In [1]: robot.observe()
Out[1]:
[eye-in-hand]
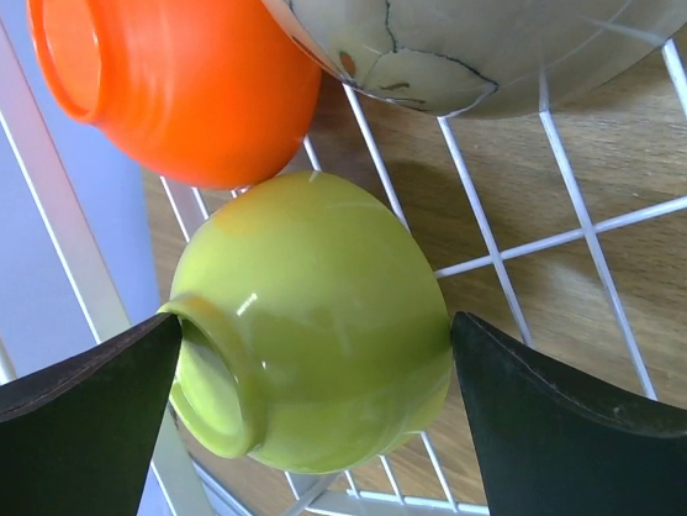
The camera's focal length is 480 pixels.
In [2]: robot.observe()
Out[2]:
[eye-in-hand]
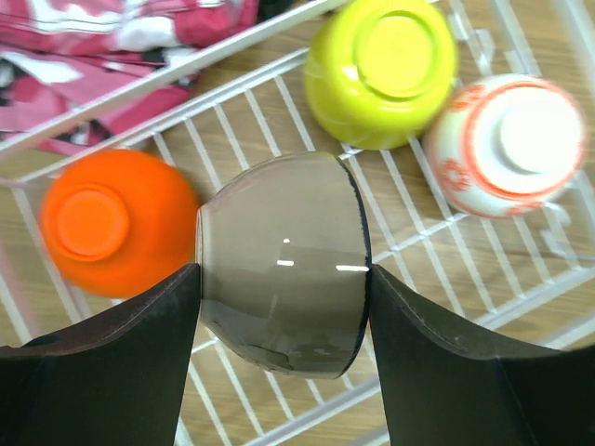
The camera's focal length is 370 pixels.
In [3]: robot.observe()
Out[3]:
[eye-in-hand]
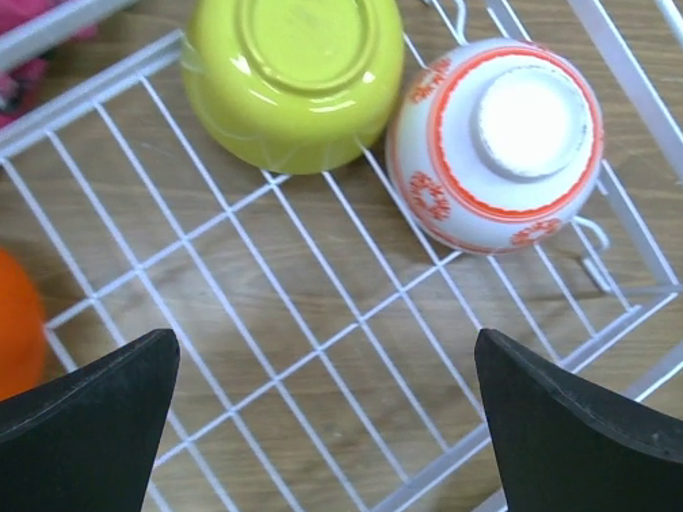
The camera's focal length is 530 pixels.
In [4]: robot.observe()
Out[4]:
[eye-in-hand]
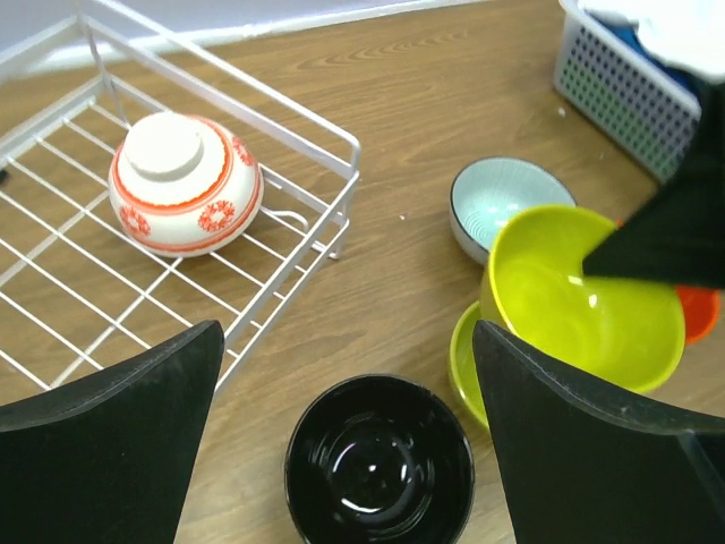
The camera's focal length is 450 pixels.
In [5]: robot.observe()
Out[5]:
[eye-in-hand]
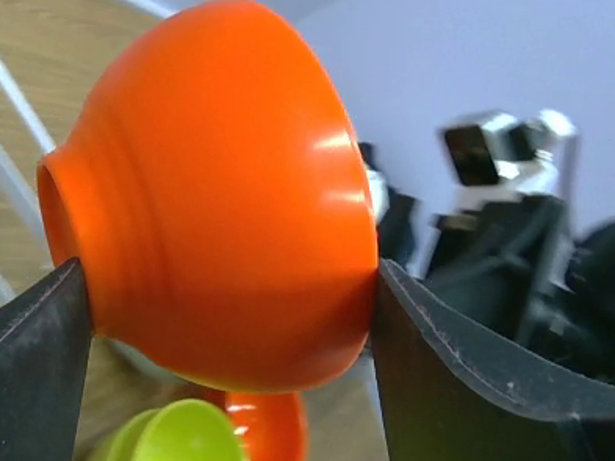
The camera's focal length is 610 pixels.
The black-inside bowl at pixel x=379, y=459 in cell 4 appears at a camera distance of 300 mm.
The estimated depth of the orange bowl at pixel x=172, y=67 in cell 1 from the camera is 135 mm.
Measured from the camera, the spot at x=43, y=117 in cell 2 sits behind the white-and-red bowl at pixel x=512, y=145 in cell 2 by 77 mm.
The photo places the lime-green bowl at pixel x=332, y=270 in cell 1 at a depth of 137 mm.
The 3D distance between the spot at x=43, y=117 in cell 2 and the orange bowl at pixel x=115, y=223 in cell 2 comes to 165 mm.
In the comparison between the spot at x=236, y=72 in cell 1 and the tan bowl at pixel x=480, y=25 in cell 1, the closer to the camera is the tan bowl at pixel x=480, y=25 in cell 1.
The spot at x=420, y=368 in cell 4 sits 352 mm from the camera.
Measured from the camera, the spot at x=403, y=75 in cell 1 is 93 mm away.
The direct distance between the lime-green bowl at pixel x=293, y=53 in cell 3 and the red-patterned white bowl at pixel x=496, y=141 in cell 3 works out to 94 mm.
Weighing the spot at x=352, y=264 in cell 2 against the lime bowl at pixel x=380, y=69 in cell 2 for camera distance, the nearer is the spot at x=352, y=264 in cell 2.
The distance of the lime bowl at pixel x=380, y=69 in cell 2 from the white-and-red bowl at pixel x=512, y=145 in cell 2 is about 98 mm.
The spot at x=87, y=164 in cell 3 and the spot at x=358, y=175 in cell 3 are 159 mm apart.
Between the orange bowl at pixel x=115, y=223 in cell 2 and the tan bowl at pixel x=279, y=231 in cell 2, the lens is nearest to the tan bowl.
